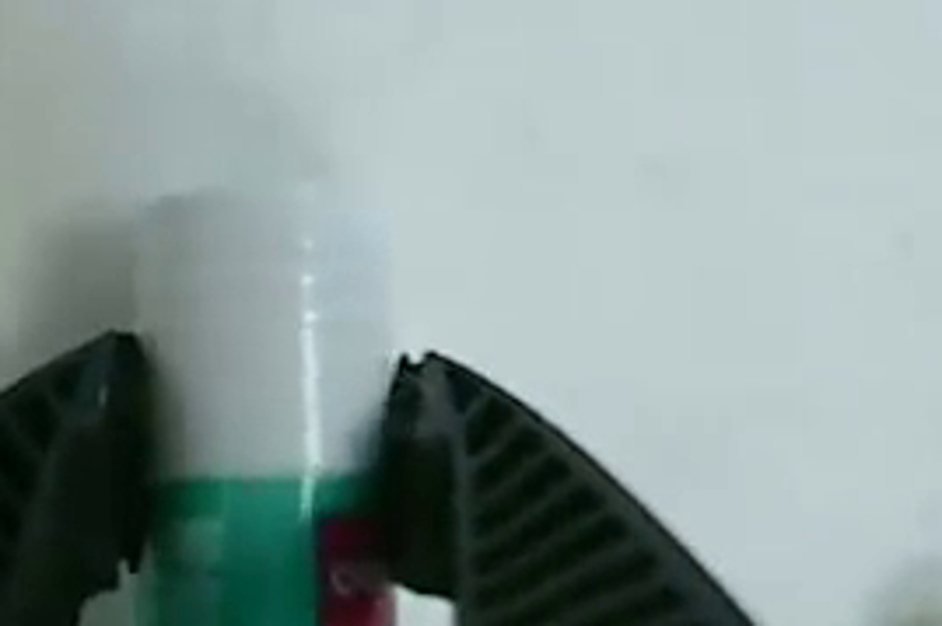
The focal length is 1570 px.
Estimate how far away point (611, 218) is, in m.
0.147
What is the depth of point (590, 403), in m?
0.149
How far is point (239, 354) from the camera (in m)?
0.125
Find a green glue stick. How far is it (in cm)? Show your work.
Position in the image: (267, 610)
Edge pixels: (141, 592), (390, 592)
Span in the image = 390 - 141 = 249 px
Actual span ~ 2.0 cm
Distance = focal length * actual span / span in the image = 1570 * 2.0 / 249 = 12.6 cm
